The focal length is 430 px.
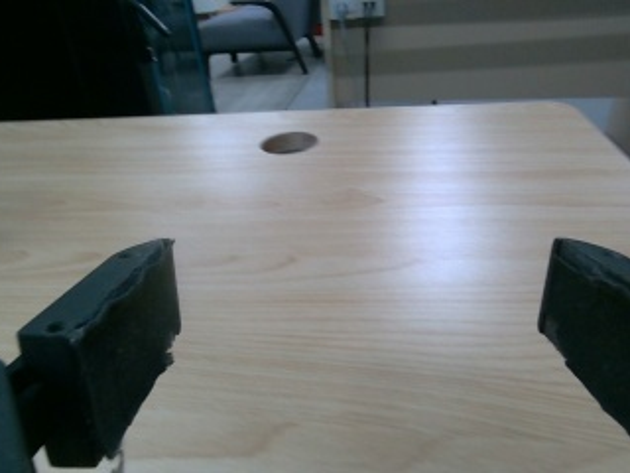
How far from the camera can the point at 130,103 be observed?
4.631 ft

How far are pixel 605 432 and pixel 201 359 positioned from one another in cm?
15.0

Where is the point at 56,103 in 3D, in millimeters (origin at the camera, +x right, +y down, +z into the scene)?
(-770, -396, 1281)

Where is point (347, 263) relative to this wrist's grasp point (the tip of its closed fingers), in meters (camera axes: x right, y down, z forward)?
(0.006, 0.007, 0.112)

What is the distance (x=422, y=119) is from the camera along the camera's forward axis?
1.264ft

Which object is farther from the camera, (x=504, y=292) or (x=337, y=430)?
(x=504, y=292)

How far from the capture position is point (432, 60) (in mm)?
1332

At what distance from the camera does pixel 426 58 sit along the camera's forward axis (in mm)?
1332

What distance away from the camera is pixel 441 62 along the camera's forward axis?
132.6 cm

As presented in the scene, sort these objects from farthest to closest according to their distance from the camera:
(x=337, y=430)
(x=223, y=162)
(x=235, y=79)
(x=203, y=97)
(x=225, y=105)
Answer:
1. (x=235, y=79)
2. (x=225, y=105)
3. (x=203, y=97)
4. (x=223, y=162)
5. (x=337, y=430)

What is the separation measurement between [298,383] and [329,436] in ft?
0.083

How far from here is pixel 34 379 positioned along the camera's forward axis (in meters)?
0.062

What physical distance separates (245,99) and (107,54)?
5.117 feet

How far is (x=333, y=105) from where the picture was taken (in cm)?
149.6

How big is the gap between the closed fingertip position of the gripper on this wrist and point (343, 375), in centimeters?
7.2

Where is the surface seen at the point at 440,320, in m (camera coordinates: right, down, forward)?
(0.054, 0.036, 0.185)

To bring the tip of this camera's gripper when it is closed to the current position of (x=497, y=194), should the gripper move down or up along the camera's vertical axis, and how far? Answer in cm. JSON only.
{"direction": "up", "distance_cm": 3.3}

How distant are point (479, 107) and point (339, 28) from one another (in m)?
1.087

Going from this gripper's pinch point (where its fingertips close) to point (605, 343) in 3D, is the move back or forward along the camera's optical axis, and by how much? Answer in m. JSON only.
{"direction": "back", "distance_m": 0.039}

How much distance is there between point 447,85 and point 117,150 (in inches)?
47.93

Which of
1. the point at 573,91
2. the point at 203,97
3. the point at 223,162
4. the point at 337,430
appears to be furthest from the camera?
the point at 203,97

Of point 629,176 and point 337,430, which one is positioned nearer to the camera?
point 337,430

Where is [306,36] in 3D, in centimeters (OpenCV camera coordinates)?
(-6.8, -158.0, 337.1)

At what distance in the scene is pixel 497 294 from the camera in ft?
0.638

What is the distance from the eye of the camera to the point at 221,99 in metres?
2.852

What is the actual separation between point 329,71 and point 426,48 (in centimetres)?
32.0

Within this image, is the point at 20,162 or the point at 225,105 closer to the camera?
the point at 20,162
